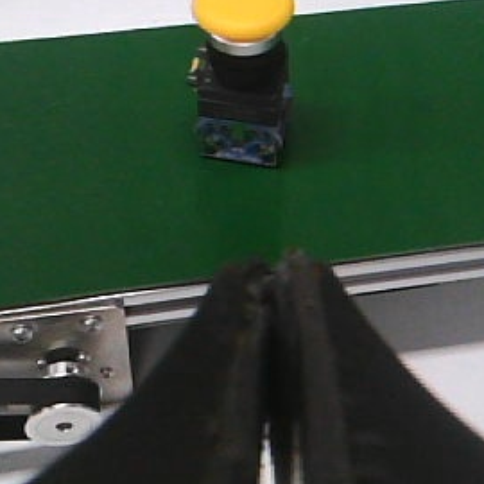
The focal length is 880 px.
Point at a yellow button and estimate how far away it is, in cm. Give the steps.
Position in the image: (241, 6)
Edges: (192, 6), (293, 6)
Apparent span = 293 − 192 = 101 px
Real span ≈ 3.6 cm
Distance = focal length × real span ÷ apparent span = 880 × 3.6 ÷ 101 = 31.4 cm
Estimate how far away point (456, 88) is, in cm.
39.8
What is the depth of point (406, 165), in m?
0.364
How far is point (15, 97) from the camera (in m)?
0.387
